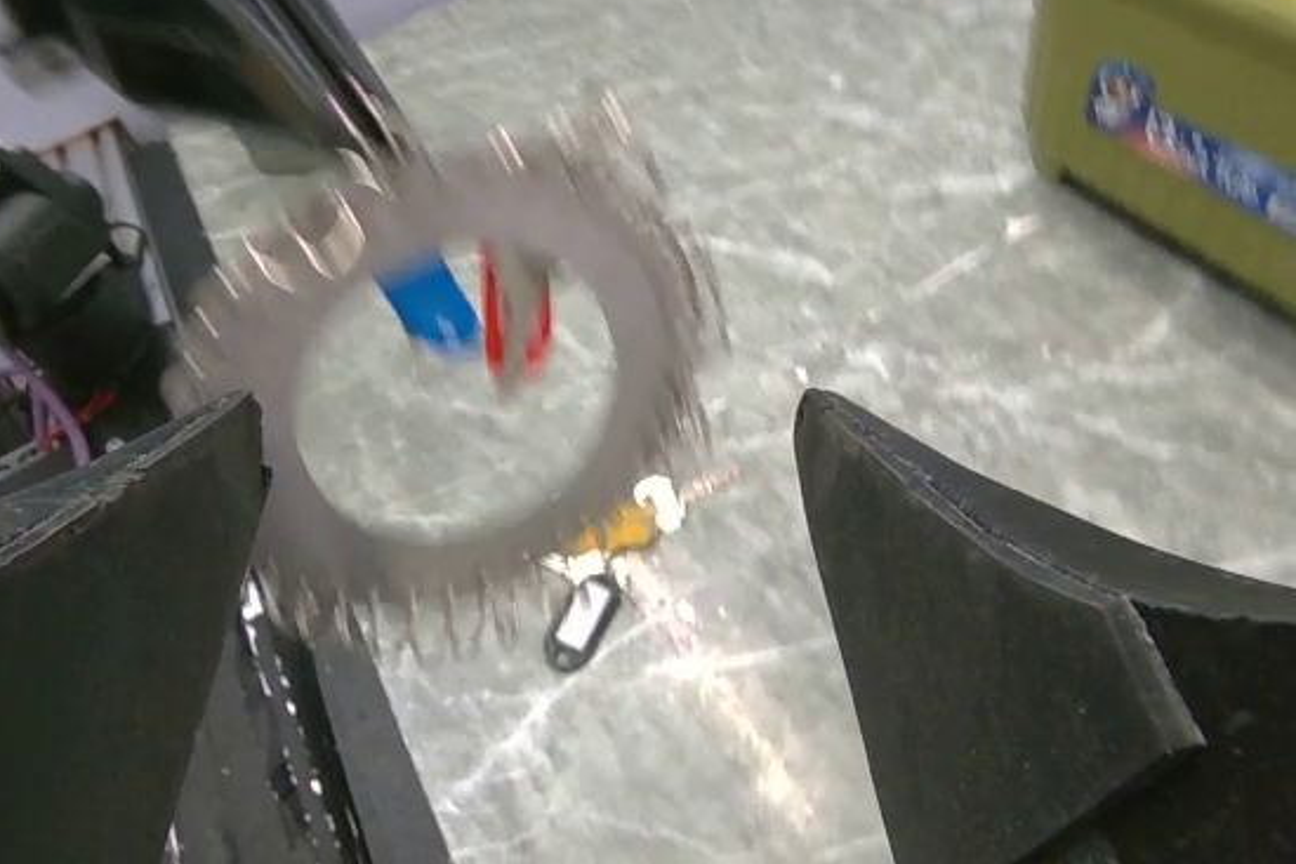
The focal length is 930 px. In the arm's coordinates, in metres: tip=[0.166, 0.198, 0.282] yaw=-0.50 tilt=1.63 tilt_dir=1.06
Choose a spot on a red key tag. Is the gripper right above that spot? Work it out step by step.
Red key tag: at (519, 288)
Going straight down, the gripper lands at: (701, 846)
Error right in the image ≈ -0.016 m
Error up in the image ≈ 0.073 m
Image right, in the arm's axes = (cos(yaw), sin(yaw)) = (cos(-0.50), sin(-0.50)) = (0.878, -0.479)
Image up, in the arm's axes = (-sin(yaw), cos(yaw)) = (0.479, 0.878)
Move = error right · image right + error up · image up = -0.016 · (0.878, -0.479) + 0.073 · (0.479, 0.878) = (0.021, 0.072) m
Target = tip + move = (0.166, 0.198) + (0.021, 0.072) = (0.187, 0.270) m
Length of the move = √(0.021² + 0.072²) = 0.075 m
Lined up (within 0.02 m)? 0.075 ≥ 0.02, so no
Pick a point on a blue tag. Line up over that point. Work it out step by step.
Blue tag: at (1125, 111)
Going straight down, the gripper lands at: (701, 846)
Error right in the image ≈ 0.245 m
Error up in the image ≈ 0.294 m
Image right, in the arm's axes = (cos(yaw), sin(yaw)) = (cos(-0.50), sin(-0.50)) = (0.878, -0.479)
Image up, in the arm's axes = (-sin(yaw), cos(yaw)) = (0.479, 0.878)
Move = error right · image right + error up · image up = 0.245 · (0.878, -0.479) + 0.294 · (0.479, 0.878) = (0.356, 0.141) m
Target = tip + move = (0.166, 0.198) + (0.356, 0.141) = (0.522, 0.339) m
Length of the move = √(0.356² + 0.141²) = 0.383 m
Lined up to begin with (within 0.02 m)? 0.383 ≥ 0.02, so no
